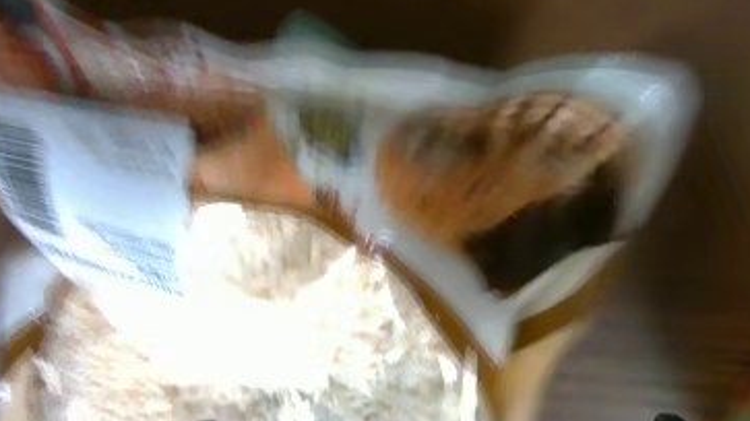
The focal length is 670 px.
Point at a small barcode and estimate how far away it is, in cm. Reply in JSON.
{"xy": [11, 141], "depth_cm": 12.8}
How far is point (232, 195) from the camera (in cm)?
12.6
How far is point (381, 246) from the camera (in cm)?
12.5
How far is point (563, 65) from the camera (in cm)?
15.9
